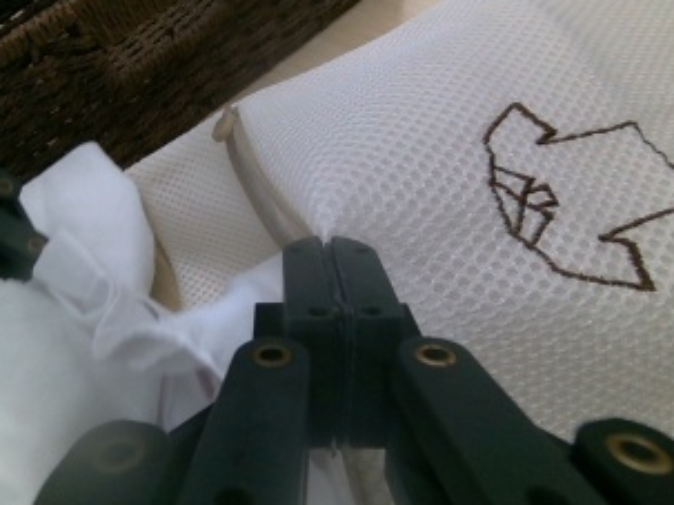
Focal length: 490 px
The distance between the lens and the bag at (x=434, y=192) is 14.7 cm.
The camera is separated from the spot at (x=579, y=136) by 15.9 cm.
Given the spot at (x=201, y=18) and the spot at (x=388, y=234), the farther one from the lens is the spot at (x=201, y=18).
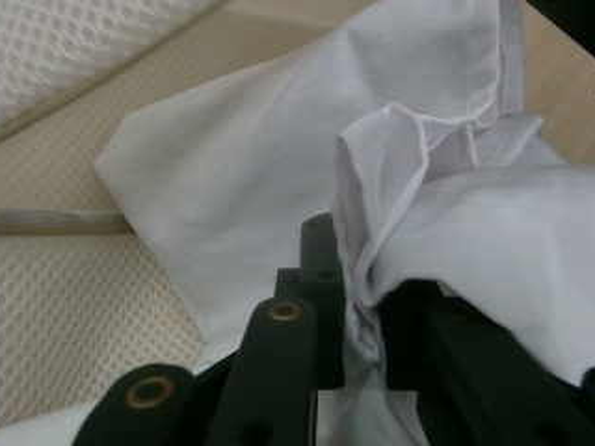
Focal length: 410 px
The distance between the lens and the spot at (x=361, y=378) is 8.5 cm.
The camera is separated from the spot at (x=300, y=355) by 6.1 cm.
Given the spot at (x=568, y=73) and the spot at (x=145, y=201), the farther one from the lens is the spot at (x=568, y=73).
